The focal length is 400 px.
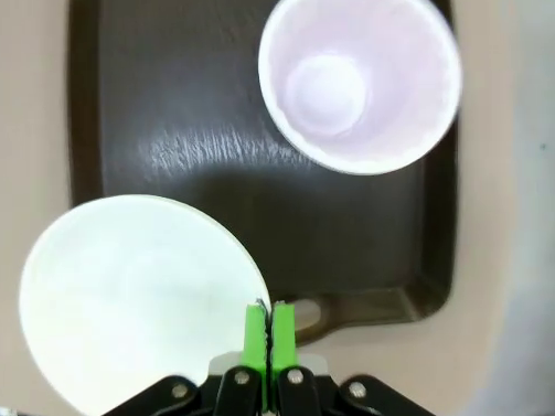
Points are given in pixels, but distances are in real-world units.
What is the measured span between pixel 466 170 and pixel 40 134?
0.345m

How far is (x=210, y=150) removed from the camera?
0.944ft

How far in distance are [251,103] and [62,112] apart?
15.2 centimetres

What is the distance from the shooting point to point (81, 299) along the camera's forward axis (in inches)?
6.80

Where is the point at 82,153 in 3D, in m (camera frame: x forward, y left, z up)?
(0.271, 0.144, 0.041)

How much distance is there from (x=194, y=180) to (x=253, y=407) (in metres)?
0.221

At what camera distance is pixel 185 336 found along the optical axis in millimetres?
181

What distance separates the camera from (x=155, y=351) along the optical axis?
18.3 cm

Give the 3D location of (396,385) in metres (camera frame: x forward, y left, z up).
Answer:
(0.330, -0.110, -0.161)

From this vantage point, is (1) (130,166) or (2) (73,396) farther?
(1) (130,166)

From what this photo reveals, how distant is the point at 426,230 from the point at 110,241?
0.765 ft

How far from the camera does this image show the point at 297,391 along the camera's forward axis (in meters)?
0.095

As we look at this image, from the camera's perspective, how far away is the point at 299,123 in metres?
0.280

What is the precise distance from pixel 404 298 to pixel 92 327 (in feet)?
0.762

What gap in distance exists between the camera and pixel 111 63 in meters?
0.274

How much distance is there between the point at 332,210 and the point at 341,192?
1.5cm

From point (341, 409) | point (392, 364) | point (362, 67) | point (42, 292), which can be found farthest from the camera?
point (392, 364)

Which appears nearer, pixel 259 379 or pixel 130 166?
pixel 259 379

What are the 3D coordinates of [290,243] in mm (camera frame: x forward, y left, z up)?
(301, -10, -27)

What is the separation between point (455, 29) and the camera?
27.6cm

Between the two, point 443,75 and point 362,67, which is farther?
point 362,67

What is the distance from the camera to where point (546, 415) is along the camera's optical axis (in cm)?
144.8

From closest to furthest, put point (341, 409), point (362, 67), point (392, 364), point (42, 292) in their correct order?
point (341, 409) → point (42, 292) → point (362, 67) → point (392, 364)
